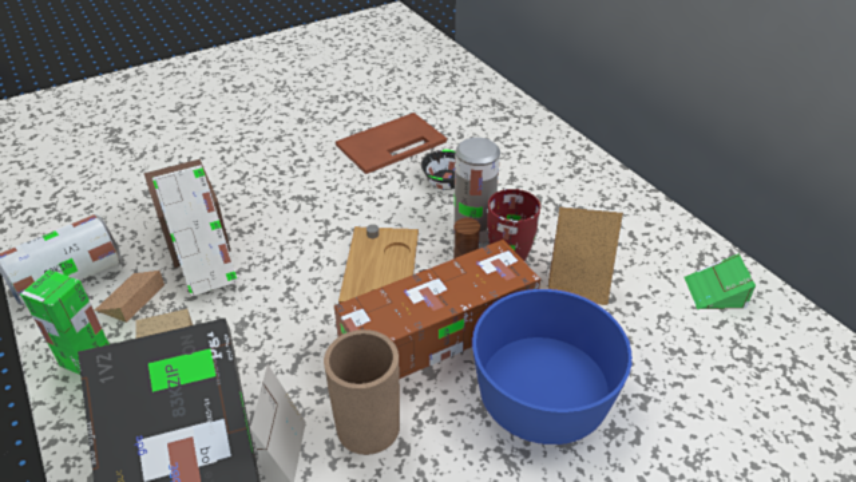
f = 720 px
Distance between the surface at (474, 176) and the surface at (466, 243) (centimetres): 8 centimeters
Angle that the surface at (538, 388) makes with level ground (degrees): 0 degrees
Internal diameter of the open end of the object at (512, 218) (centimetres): 6 centimeters
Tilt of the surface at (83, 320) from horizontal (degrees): 90 degrees
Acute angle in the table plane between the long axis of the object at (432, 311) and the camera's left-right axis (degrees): 29 degrees
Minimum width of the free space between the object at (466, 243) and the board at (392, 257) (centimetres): 5 centimeters
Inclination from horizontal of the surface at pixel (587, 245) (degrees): 72 degrees
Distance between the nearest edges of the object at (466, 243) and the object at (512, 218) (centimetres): 1 centimeter
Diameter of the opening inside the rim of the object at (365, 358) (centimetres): 6 centimeters
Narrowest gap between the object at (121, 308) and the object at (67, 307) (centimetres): 4 centimeters
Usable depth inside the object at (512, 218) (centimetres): 8 centimeters
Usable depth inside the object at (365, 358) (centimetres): 10 centimeters
